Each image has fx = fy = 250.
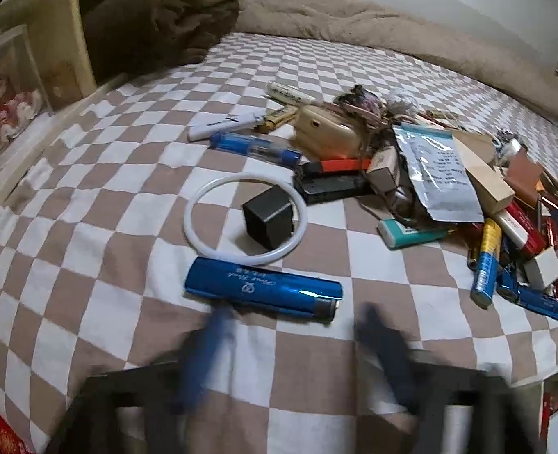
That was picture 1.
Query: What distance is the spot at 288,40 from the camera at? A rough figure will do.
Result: 69 centimeters
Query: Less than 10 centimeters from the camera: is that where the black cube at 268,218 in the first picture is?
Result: no
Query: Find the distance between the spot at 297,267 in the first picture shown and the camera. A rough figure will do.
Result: 14 centimeters
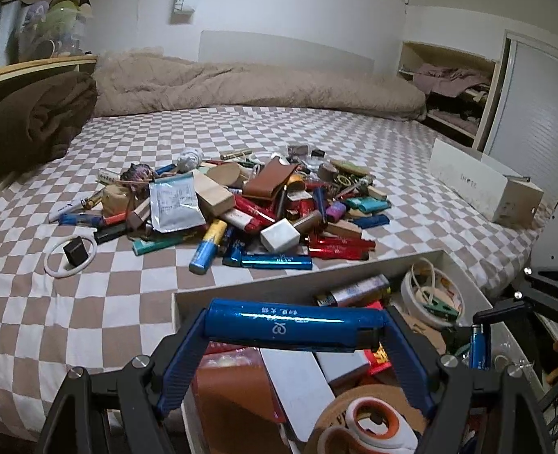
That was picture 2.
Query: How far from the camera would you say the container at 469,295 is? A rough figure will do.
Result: 23 centimeters
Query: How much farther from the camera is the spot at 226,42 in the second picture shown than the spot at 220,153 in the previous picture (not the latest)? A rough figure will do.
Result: 89 centimeters
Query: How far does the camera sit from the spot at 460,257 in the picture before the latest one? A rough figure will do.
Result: 16 centimeters
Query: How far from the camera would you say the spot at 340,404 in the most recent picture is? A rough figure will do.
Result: 13 centimeters
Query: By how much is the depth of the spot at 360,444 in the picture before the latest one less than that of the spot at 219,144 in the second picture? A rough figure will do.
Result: 57 centimeters
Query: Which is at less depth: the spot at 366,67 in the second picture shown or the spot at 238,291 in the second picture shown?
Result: the spot at 238,291 in the second picture shown
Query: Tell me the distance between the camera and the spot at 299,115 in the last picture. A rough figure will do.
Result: 105 centimeters
